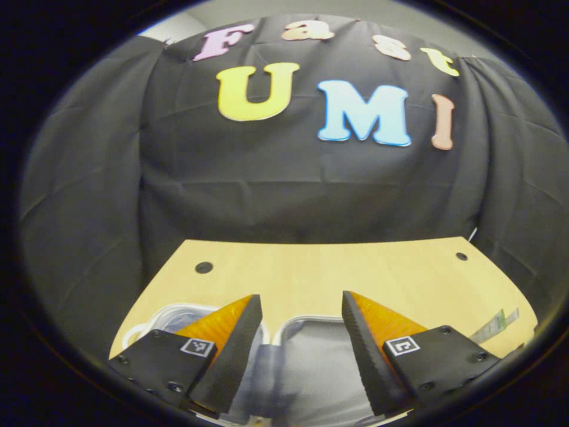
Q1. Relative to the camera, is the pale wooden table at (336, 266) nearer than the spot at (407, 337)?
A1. no

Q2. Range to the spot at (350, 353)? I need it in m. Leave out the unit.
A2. 0.243

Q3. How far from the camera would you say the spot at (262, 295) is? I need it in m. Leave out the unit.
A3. 0.430

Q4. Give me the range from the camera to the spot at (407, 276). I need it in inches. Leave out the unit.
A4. 17.9

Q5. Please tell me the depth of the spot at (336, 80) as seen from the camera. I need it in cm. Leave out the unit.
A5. 62.3

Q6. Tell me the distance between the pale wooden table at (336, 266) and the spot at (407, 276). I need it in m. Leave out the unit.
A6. 0.230

